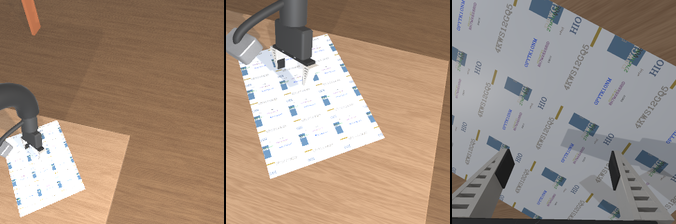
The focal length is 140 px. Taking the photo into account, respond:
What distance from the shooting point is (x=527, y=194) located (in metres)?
0.16

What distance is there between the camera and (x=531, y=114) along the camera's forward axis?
13.4 cm

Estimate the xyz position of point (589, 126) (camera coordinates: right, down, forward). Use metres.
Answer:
(0.022, 0.012, 0.123)

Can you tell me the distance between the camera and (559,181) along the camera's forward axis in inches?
5.82

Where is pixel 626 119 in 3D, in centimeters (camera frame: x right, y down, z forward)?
(5.1, 0.6, 11.3)

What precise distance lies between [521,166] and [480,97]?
3.17 inches

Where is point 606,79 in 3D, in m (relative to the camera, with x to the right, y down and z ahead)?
(0.033, -0.025, 0.109)

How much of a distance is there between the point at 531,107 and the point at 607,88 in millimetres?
69

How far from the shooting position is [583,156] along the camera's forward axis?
13.3 centimetres

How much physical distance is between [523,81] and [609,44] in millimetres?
78

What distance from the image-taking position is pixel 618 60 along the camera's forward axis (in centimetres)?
10.3

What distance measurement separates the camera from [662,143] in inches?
4.35

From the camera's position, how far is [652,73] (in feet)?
0.33

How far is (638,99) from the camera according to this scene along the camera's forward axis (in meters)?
0.11

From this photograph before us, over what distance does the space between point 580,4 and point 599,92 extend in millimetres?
65

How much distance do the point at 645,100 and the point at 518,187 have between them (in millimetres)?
159

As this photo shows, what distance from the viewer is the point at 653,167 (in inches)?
4.64

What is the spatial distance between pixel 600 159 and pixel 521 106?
0.288 ft
